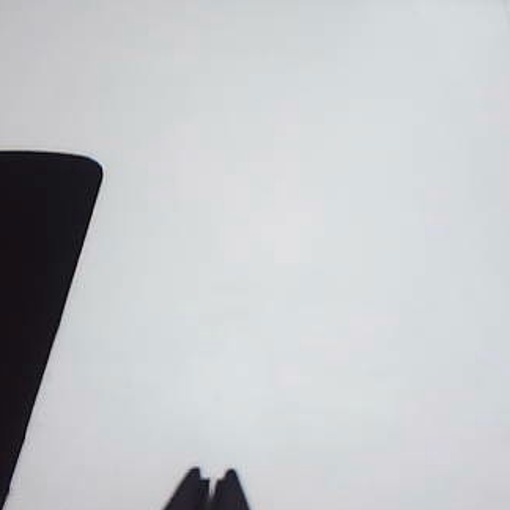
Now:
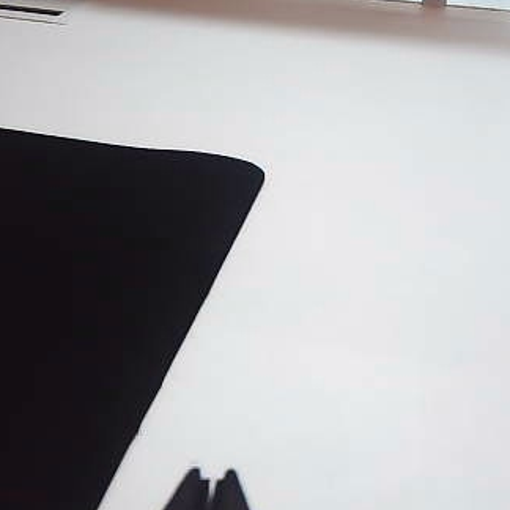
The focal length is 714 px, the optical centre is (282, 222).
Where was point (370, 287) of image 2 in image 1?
[216, 289]
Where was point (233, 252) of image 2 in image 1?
[80, 269]
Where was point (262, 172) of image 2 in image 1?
[98, 166]
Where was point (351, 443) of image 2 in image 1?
[208, 462]
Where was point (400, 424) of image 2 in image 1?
[250, 434]
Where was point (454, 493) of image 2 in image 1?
[298, 494]
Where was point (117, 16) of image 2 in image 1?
out of view
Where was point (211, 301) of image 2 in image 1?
[65, 331]
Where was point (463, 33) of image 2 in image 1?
out of view
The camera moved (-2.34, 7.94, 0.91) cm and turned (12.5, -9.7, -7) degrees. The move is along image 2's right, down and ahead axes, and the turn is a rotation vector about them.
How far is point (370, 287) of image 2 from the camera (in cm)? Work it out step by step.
Match in image 1: (216, 289)
Lens distortion: small
Without the rotation = (216, 289) rotated by (-12.5, 9.7, 7) degrees = (319, 450)
Shift in y = 450 - 287 = 163 px
Pixels from centre = 450 - 222 = 228 px
Depth = (focal length · move down - pixels from centre · move ahead) / shift = (714 · 7.94 - 228 · 0.91) / 163 = (5669.16 - 207.48) / 163 = 5461.68 / 163 = 33.5 cm
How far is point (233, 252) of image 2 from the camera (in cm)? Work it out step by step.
Match in image 1: (80, 269)
Lens distortion: small
Without the rotation = (80, 269) rotated by (-12.5, 9.7, 7) degrees = (187, 408)
Shift in y = 408 - 252 = 156 px
Pixels from centre = 408 - 222 = 186 px
Depth = (focal length · move down - pixels from centre · move ahead) / shift = (714 · 7.94 - 186 · 0.91) / 156 = (5669.16 - 169.26) / 156 = 5499.9 / 156 = 35.3 cm
